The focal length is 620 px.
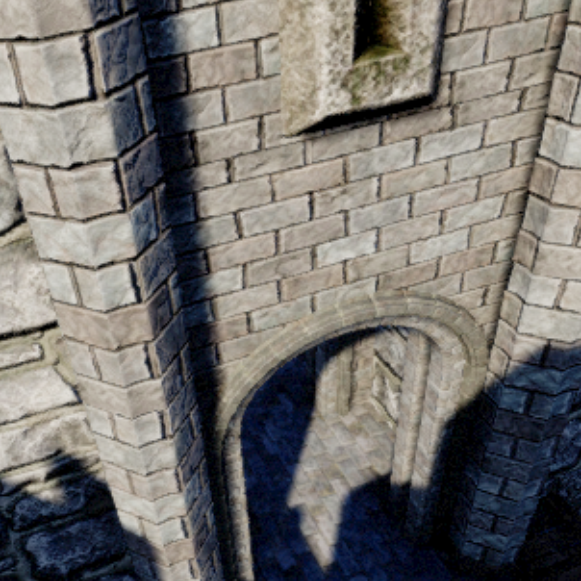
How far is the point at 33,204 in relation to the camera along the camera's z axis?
2.60 meters

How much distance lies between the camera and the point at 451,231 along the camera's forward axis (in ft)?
14.0

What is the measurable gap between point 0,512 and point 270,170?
9.75 ft

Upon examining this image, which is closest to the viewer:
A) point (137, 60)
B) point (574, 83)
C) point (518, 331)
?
point (137, 60)

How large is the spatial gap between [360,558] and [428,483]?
117 centimetres

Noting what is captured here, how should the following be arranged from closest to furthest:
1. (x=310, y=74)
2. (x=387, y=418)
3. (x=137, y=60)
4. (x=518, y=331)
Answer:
1. (x=137, y=60)
2. (x=310, y=74)
3. (x=518, y=331)
4. (x=387, y=418)

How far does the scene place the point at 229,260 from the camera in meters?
3.65

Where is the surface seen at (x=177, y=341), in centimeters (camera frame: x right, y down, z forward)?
(-63, 28, 329)

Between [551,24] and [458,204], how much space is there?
1064 mm

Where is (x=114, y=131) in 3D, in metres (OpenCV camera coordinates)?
(-0.72, -0.64, 2.43)

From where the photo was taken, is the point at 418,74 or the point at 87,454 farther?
the point at 87,454

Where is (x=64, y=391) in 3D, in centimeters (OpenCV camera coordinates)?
(-144, 64, 368)

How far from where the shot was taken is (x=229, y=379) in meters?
4.13

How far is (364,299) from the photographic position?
13.9 ft

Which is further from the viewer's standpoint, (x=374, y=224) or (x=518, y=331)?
(x=518, y=331)

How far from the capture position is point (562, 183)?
156 inches

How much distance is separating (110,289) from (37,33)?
3.72 feet

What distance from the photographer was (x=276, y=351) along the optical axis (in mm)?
4070

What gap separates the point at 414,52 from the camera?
130 inches

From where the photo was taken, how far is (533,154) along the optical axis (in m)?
4.22

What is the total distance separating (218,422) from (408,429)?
7.79 ft

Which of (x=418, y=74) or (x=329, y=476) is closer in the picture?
(x=418, y=74)

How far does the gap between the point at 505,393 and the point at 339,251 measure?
188 cm
